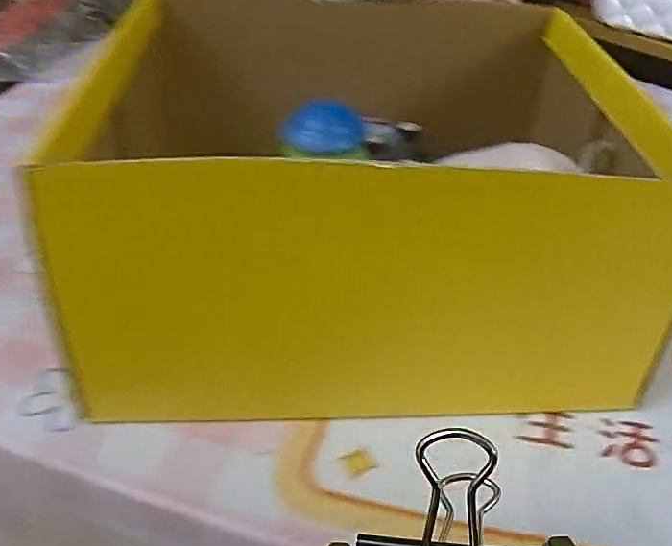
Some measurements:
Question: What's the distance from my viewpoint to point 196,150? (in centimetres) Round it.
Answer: 44 cm

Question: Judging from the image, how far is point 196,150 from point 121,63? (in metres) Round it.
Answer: 0.13 m

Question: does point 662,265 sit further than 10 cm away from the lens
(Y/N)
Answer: Y

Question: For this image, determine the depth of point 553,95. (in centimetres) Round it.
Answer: 40 cm

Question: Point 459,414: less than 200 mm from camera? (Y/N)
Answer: N

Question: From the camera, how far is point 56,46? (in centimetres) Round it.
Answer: 60 cm

